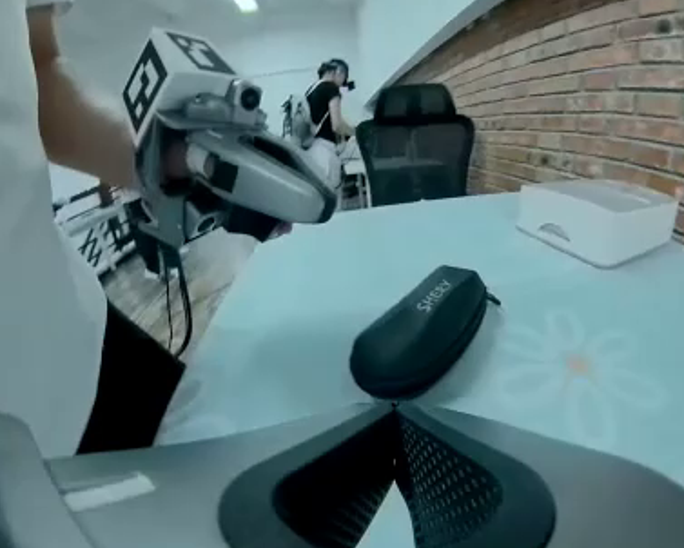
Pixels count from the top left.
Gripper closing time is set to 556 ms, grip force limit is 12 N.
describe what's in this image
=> A gripper's-eye view of a pale table with a dark zippered case and a white box on it, a second hand-held gripper with a marker cube at left, and a person, an office chair and a brick wall in the background.
I'm checking: the office chair at pixel (414, 140) further than 2000 millimeters from the camera?
=> No
Is pixel (565, 362) more remote from the camera than pixel (318, 278)?
=> No
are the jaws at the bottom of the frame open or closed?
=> Slightly open, tips nearly touching
Is pixel (372, 17) farther from the camera than pixel (449, 298), or is it the other way around? Answer in a sentence.
=> My answer is pixel (372, 17).
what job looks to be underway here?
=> Probably handling the dark zippered case with hand-held grippers
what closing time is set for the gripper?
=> 556 ms
